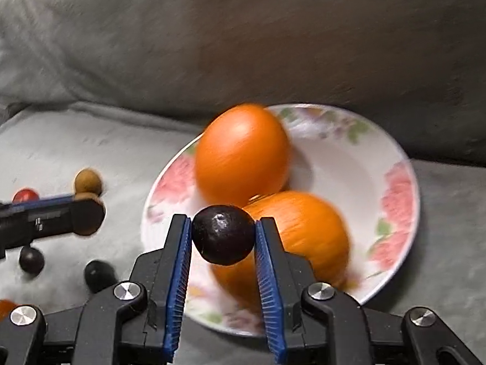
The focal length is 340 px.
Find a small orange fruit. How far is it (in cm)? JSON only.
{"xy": [243, 153], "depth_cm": 20.5}
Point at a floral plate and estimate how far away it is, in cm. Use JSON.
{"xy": [347, 161], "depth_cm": 23.2}
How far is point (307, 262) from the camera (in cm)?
9.4
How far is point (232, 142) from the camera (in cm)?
21.0
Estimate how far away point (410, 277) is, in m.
0.17
